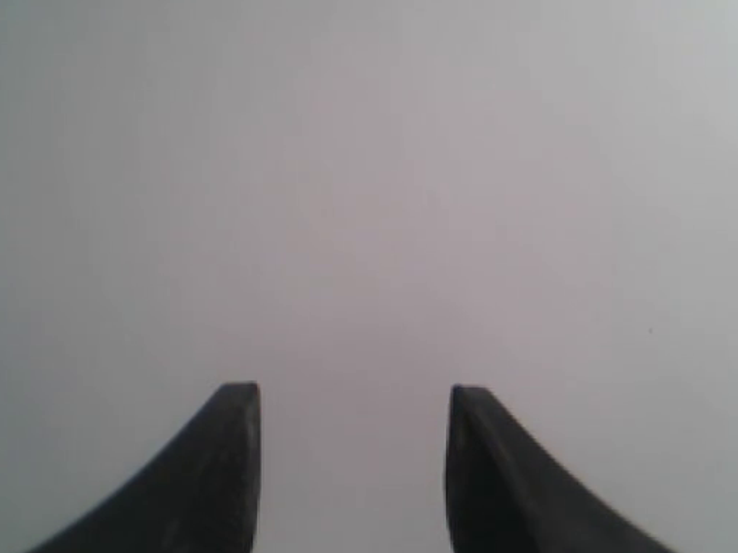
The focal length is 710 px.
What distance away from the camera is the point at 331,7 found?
10.51 inches

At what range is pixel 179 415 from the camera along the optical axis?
0.808 feet

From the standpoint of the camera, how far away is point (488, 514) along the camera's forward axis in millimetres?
94

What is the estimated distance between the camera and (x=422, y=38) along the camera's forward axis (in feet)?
0.875

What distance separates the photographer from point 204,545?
0.270ft

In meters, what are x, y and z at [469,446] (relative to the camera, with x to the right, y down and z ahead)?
(0.014, 0.024, 0.102)

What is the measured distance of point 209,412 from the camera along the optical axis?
0.335 ft

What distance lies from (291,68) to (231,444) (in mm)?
195

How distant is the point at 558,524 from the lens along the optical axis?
0.078 metres

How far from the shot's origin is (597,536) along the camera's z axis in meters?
0.077

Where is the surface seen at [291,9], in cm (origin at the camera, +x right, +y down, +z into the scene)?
(-2.9, -10.1, 26.6)

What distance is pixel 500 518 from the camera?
0.089m

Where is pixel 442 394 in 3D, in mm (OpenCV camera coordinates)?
(25, 40, 249)
